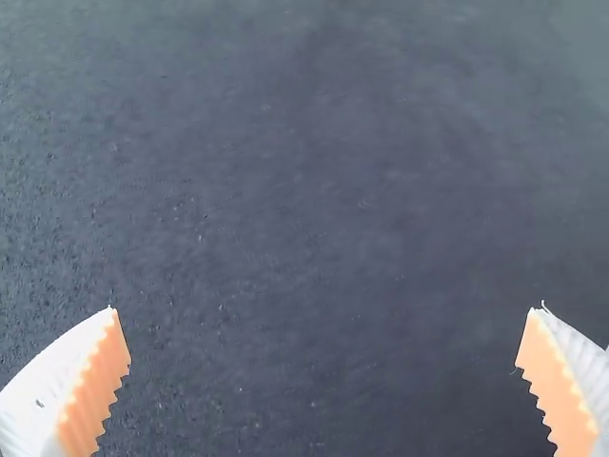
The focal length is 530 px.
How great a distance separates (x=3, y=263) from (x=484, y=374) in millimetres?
267

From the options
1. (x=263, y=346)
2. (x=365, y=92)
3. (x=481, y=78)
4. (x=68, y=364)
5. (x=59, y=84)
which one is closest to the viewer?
(x=68, y=364)

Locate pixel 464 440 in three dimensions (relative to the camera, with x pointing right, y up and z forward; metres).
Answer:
(0.071, -0.105, 0.247)

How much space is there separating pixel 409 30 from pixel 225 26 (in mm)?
149

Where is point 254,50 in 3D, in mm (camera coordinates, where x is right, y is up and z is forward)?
(-50, 128, 338)

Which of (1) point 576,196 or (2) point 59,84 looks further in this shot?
(1) point 576,196

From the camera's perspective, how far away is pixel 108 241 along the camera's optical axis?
9.76 inches

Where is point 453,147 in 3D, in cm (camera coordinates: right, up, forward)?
(8.4, 6.1, 34.2)

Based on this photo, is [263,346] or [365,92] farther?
[365,92]

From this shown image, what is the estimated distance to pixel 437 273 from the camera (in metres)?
0.29

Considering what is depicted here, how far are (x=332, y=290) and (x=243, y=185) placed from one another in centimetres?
7.6

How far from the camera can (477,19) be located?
436 millimetres

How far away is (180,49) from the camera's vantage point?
1.057 ft

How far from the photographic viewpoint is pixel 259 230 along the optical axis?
0.27m

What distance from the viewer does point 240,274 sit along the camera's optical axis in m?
0.26

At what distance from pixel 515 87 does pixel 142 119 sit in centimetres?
29.4

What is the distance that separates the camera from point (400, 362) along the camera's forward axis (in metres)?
0.26

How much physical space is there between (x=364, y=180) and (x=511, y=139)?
0.13 meters

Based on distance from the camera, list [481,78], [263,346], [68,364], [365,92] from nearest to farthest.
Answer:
[68,364], [263,346], [365,92], [481,78]

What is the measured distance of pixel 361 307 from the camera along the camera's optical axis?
0.881 ft

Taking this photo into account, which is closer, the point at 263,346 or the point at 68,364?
the point at 68,364

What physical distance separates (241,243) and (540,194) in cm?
21.3

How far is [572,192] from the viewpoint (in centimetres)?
35.6
